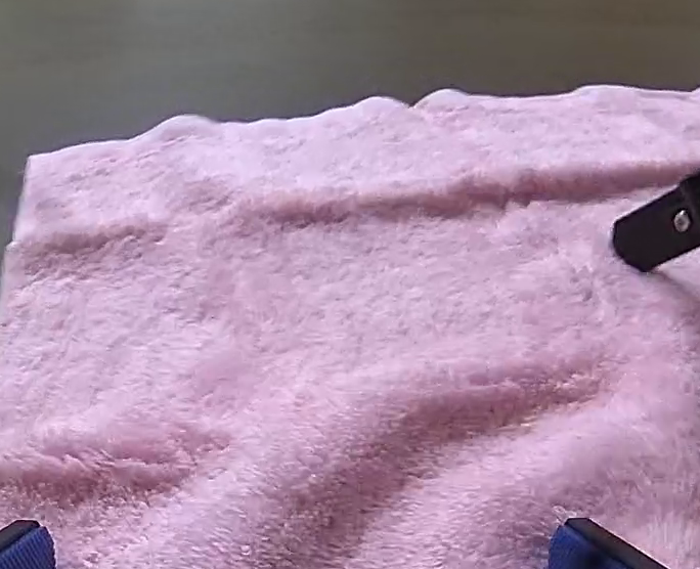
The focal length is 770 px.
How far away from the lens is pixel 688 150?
301mm

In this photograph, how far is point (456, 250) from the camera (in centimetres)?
24.1

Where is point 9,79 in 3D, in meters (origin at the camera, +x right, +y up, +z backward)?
(-0.182, 0.114, -0.375)

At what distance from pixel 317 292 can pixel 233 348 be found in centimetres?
3.3

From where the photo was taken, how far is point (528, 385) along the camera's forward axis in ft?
0.625

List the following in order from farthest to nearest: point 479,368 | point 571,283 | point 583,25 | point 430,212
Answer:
1. point 583,25
2. point 430,212
3. point 571,283
4. point 479,368

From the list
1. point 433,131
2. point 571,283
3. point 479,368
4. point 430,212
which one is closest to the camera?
point 479,368

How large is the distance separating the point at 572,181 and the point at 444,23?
0.214m

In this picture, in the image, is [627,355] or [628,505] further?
[627,355]

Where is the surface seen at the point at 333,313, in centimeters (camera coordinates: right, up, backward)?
(-0.5, -0.8, -21.5)

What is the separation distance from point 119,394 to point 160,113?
0.600 feet

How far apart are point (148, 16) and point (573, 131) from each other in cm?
28.1

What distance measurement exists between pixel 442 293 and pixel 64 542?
0.412 feet

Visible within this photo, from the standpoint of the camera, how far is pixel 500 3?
0.489 m

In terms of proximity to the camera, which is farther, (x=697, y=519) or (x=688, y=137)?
(x=688, y=137)

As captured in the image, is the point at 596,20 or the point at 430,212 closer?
the point at 430,212

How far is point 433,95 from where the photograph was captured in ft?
1.101

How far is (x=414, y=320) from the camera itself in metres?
0.211

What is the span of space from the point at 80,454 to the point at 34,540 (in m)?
0.039

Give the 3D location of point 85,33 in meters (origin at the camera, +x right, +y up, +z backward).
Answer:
(-0.158, 0.155, -0.428)

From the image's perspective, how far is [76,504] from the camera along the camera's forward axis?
0.159m

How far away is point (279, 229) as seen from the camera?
0.245m

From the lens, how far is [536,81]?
1.226ft
